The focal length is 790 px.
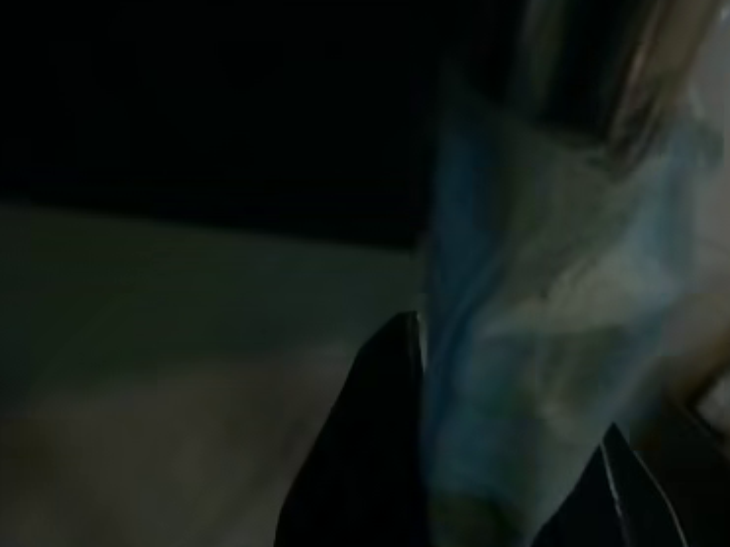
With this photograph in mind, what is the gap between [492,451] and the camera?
5.9 centimetres

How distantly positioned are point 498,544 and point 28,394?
35.36 inches

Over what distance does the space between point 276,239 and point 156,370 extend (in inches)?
8.35

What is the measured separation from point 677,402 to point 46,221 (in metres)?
0.767

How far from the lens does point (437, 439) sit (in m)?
0.061

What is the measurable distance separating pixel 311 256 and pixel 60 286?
29.7cm

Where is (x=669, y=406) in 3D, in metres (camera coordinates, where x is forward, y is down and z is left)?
(0.663, 0.115, -0.263)

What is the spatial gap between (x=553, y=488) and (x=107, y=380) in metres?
0.872

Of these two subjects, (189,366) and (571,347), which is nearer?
(571,347)

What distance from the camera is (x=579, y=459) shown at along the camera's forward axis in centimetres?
6.0

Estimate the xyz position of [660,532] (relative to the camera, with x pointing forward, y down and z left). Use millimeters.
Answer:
(67, 23, -26)

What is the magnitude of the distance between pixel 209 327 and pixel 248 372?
7.5 centimetres

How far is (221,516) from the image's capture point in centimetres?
80.2

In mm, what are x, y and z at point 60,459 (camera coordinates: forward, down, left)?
(840, 196, 319)

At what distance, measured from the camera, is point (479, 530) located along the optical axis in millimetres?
64

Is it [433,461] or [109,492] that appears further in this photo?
[109,492]

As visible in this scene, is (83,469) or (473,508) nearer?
(473,508)

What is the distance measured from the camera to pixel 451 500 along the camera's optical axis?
62mm

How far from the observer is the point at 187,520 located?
804 mm

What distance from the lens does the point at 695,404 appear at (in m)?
0.728

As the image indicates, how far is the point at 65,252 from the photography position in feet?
3.173
